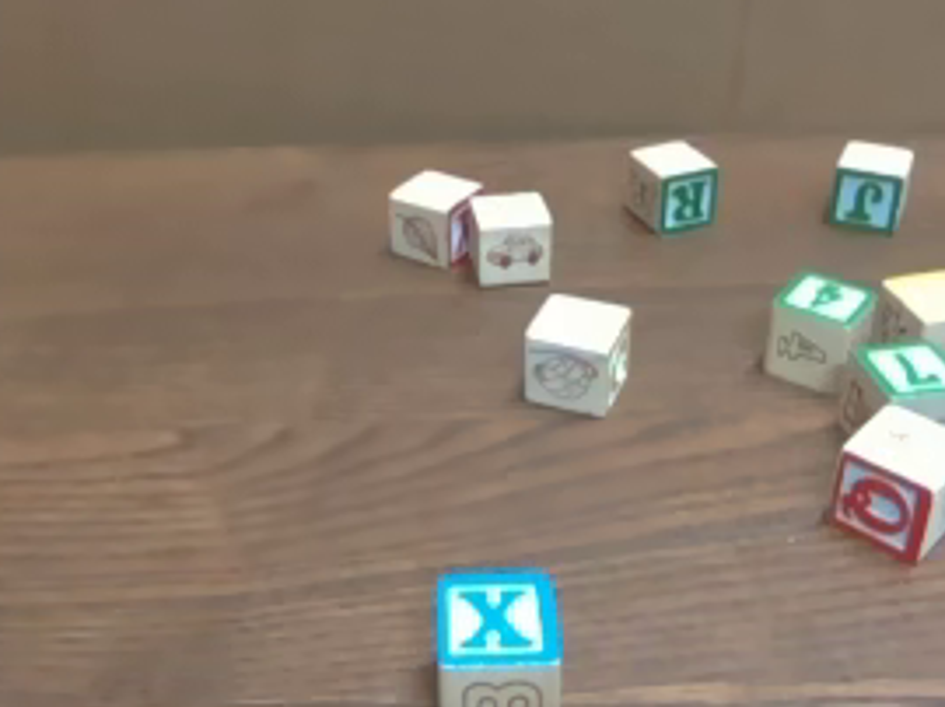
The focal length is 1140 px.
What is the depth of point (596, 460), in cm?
37.8
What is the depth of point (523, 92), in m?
0.611
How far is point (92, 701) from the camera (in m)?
0.297
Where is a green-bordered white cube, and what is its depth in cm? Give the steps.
Location: (820, 309)
Edges: (800, 382), (834, 279)
Apparent size = sqrt((834 - 800)^2 + (382 - 279)^2) = 108 px
Real size ≈ 3.9 cm
Distance from the camera = focal length * real size / apparent size = 1140 * 3.9 / 108 = 41.2 cm
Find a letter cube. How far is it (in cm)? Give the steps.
Location: (495, 607)
Edges: (439, 659), (561, 659)
Apparent size = 561 - 439 = 122 px
Real size ≈ 2.9 cm
Distance from the camera = focal length * real size / apparent size = 1140 * 2.9 / 122 = 27.1 cm
